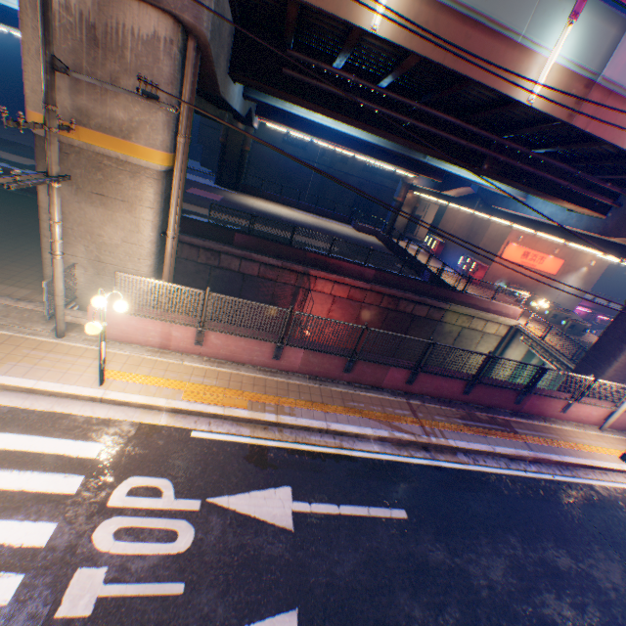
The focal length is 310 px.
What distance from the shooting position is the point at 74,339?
8445 millimetres

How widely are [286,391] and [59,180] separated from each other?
24.0ft

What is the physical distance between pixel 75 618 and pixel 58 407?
407 cm

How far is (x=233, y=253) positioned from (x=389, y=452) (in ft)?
46.3

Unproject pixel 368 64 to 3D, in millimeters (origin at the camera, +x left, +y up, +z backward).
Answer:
(-1858, 8369, -10523)

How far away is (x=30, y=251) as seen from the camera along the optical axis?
11.4 meters

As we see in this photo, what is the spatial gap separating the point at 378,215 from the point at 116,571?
173 ft

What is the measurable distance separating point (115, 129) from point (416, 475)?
1165cm

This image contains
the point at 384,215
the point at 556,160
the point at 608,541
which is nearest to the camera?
the point at 608,541

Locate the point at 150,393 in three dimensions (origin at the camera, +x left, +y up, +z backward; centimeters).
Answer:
(399, -198, -766)

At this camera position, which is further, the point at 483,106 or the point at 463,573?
the point at 483,106

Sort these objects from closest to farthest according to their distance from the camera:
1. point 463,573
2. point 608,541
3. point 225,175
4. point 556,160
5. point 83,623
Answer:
point 83,623 < point 463,573 < point 608,541 < point 556,160 < point 225,175

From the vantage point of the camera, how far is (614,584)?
717cm

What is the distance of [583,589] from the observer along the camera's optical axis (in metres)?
6.84

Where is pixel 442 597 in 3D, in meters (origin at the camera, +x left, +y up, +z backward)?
(-2.42, -5.32, -5.86)

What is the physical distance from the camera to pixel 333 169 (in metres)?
49.3

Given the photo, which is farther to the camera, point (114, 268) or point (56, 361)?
point (114, 268)

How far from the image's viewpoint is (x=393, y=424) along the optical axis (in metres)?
9.40

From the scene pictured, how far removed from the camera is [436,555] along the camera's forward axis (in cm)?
652

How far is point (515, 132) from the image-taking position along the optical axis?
37.9 ft

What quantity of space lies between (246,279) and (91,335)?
11351mm

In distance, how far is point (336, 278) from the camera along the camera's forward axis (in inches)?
787

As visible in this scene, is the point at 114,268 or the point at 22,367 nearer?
the point at 22,367
